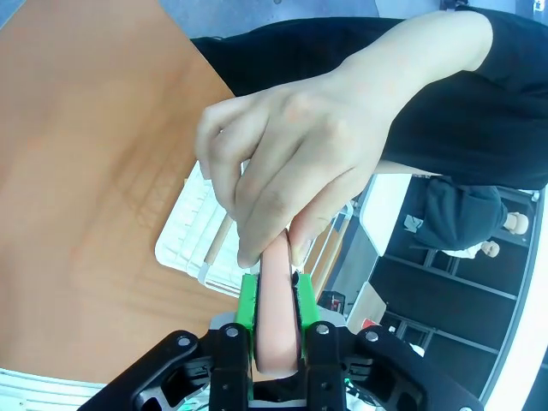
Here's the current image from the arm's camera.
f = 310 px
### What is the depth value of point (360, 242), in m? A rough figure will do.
It's 4.04 metres away.

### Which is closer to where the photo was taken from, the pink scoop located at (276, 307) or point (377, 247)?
The pink scoop located at (276, 307), by the look of it.

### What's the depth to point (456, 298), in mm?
Somewhere near 4041 millimetres.

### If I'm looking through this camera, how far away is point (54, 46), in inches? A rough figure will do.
11 inches, roughly.

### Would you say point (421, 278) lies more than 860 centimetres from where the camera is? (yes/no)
no

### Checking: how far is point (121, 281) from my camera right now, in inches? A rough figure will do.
I'd estimate 18 inches.

